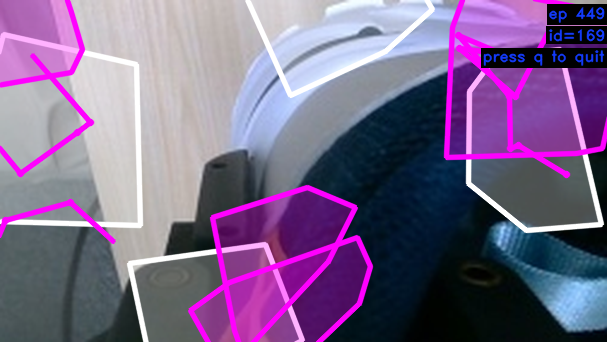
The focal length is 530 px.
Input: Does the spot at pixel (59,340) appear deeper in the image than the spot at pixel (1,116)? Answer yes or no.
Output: yes
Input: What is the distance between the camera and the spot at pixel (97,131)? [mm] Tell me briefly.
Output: Looks like 321 millimeters.
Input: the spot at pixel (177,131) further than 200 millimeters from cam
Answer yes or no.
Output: yes
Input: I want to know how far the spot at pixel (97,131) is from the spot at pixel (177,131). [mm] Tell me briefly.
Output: Just about 51 millimeters.
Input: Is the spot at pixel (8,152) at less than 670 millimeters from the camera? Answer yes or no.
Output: yes
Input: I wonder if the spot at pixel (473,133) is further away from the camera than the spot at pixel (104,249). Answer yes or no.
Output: no
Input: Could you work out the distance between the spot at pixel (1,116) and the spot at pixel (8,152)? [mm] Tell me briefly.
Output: Around 30 millimeters.
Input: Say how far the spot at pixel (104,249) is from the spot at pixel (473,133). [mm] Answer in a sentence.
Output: My estimate is 1077 millimeters.
